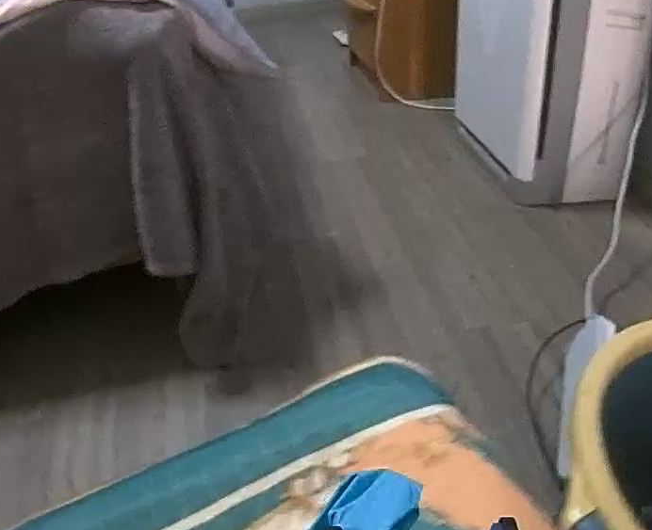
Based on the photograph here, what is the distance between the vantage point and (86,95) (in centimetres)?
59.7

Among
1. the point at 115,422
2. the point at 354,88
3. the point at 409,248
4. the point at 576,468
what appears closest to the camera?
the point at 576,468

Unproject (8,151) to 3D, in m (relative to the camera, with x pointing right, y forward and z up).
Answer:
(-0.379, 0.613, 0.154)

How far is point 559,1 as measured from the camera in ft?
2.71

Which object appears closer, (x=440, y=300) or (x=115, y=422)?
(x=115, y=422)

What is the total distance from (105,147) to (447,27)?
1.12 m

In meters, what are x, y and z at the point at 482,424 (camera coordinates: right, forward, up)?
(0.179, 0.628, -0.180)

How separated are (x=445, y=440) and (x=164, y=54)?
498 mm

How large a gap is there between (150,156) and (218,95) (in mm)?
148

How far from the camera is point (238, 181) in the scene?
0.79m

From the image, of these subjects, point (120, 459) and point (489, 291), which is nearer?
point (120, 459)

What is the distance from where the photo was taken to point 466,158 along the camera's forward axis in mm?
1228

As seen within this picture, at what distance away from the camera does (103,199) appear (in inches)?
25.54

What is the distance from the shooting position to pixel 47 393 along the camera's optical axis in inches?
29.25

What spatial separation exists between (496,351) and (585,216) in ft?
1.41

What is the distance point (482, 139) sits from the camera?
1.17 meters

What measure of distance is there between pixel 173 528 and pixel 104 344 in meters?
0.58

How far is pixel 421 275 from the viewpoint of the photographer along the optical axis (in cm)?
87.7

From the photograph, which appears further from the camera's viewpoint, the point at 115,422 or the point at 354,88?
the point at 354,88

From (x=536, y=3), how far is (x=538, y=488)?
738 mm

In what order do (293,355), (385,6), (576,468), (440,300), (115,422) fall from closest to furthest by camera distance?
(576,468) → (115,422) → (293,355) → (440,300) → (385,6)

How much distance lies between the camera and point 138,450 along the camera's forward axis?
64.7 cm

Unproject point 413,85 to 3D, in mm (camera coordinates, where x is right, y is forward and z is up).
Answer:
(221, 1549, 505)
